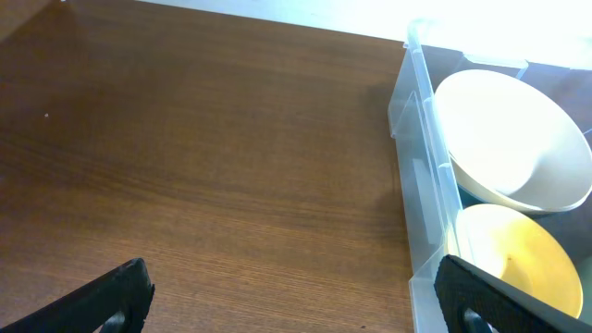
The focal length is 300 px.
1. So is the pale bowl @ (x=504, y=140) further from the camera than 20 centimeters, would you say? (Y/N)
Y
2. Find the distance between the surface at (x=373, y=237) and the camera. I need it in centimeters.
about 36 centimeters
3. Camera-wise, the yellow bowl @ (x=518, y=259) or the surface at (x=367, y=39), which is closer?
the yellow bowl @ (x=518, y=259)
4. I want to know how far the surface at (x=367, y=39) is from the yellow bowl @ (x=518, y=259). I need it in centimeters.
about 45 centimeters
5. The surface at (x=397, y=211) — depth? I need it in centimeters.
about 38 centimeters
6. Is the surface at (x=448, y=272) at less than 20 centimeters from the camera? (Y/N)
Y
